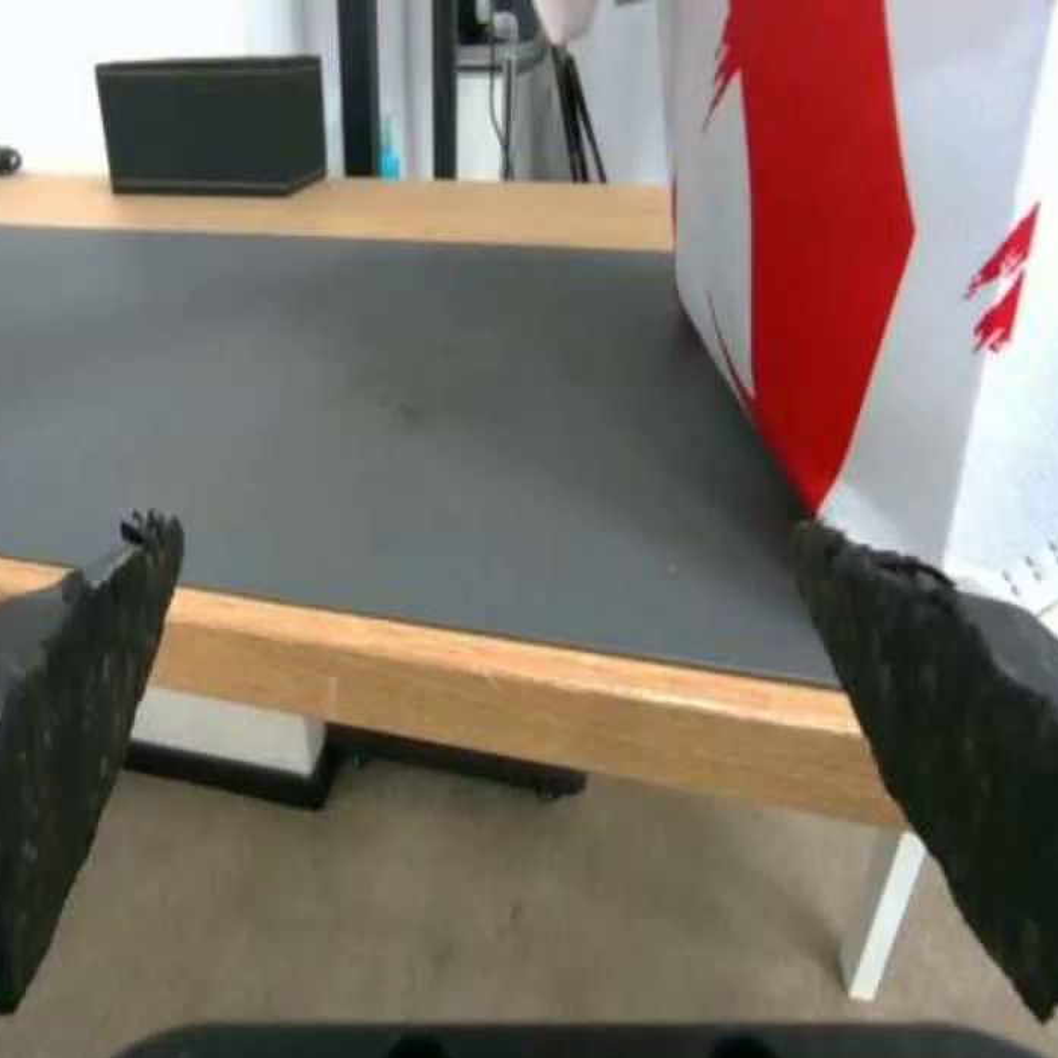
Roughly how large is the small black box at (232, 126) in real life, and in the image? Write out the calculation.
True size ~ 22.3 cm
Edges: (105, 126), (322, 126)
Size in the image = 322 - 105 = 217 px
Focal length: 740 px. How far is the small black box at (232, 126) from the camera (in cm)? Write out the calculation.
Depth = focal length * true size / size in the image = 740 * 22.3 / 217 = 76.0 cm
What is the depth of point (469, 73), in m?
1.783
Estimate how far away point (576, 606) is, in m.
0.237
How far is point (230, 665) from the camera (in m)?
0.247
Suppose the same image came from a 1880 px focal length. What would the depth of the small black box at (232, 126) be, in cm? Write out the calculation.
Depth = focal length * true size / size in the image = 1880 * 22.3 / 217 = 193.2 cm
